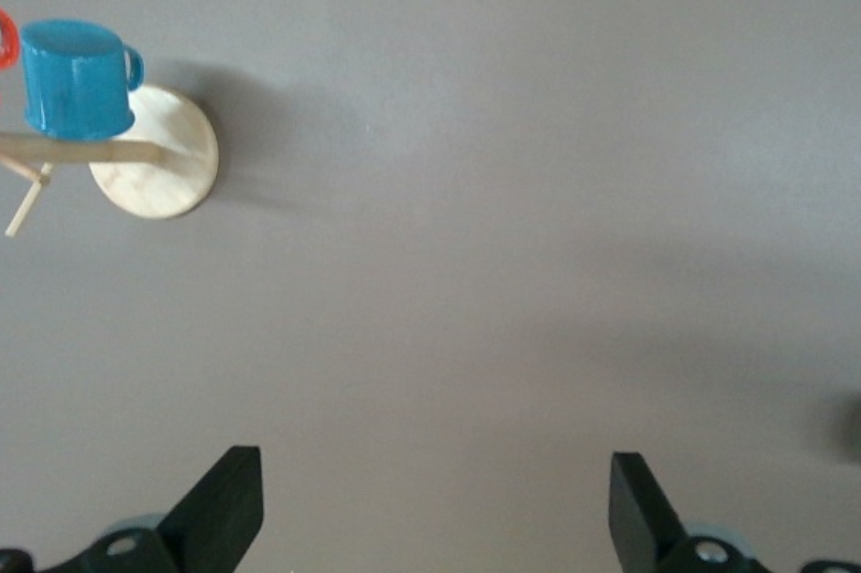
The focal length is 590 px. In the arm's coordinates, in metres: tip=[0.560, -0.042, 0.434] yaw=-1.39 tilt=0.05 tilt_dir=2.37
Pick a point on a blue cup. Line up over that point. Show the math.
Blue cup: pixel (83, 72)
Spot straight below the gripper: (483, 271)
Error right in the picture ≈ -0.288 m
Error up in the picture ≈ 0.175 m
Picture right, in the arm's axes = (cos(yaw), sin(yaw)) = (cos(-1.39), sin(-1.39)) = (0.180, -0.984)
Picture up, in the arm's axes = (-sin(yaw), cos(yaw)) = (0.984, 0.180)
Move = error right × picture right + error up × picture up = -0.288 × (0.180, -0.984) + 0.175 × (0.984, 0.180) = (0.120, 0.315) m
Goal = tip + move = (0.560, -0.042) + (0.120, 0.315) = (0.680, 0.273) m
Distance to move = √(0.120² + 0.315²) = 0.337 m
Lined up already (within 0.02 m)? 0.337 ≥ 0.02, so no
